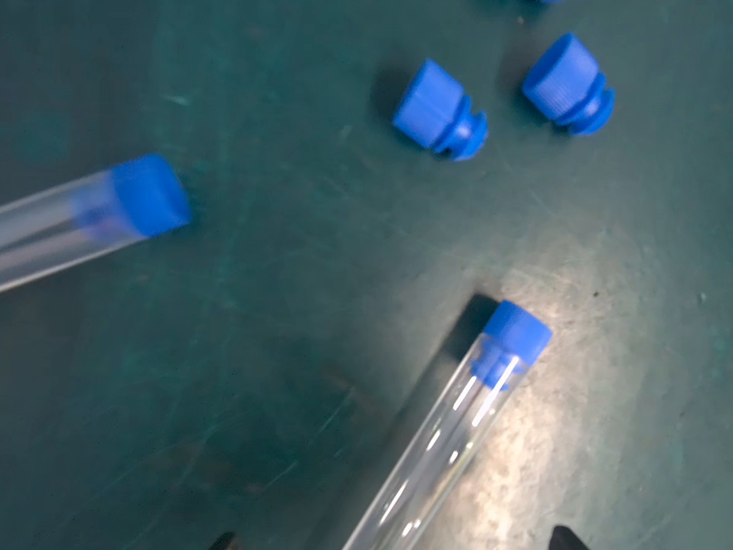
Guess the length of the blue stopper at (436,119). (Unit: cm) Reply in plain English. I make the blue stopper at (436,119) about 2.2 cm.
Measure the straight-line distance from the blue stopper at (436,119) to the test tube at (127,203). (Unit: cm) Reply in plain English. Somewhere around 7.3 cm.
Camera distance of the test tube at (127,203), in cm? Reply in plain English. Around 9.3 cm.
